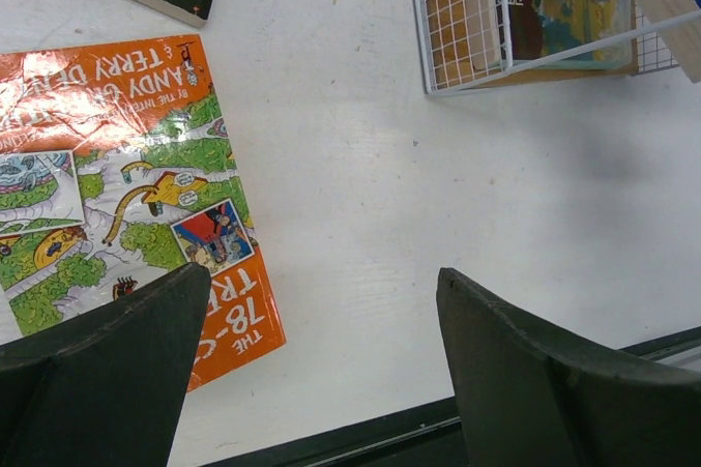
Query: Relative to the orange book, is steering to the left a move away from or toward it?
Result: toward
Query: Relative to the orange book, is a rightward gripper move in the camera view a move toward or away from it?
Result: away from
